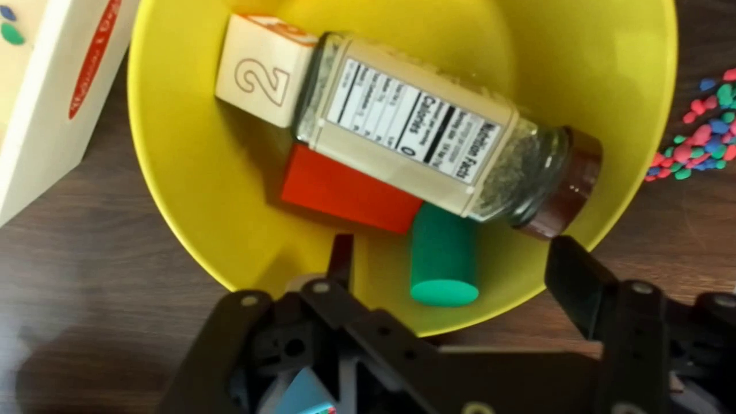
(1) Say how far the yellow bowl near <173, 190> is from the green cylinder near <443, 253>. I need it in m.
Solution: 0.108 metres
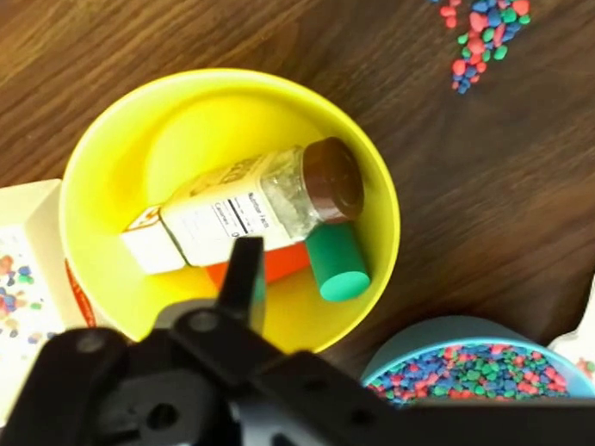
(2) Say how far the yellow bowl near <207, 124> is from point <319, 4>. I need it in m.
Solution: 0.094 metres
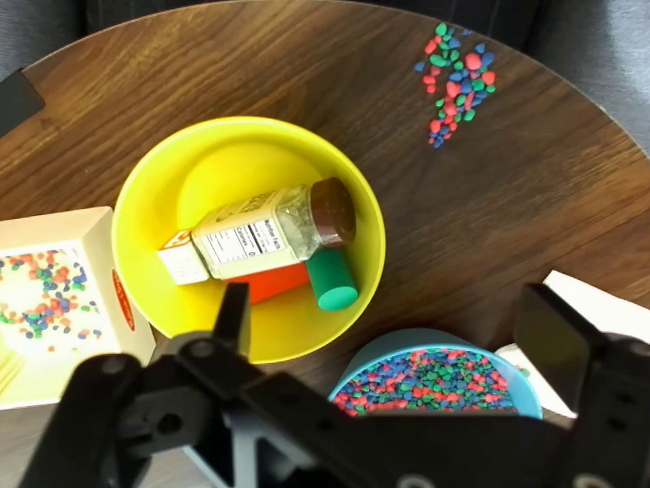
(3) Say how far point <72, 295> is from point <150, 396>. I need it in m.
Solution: 0.331 metres
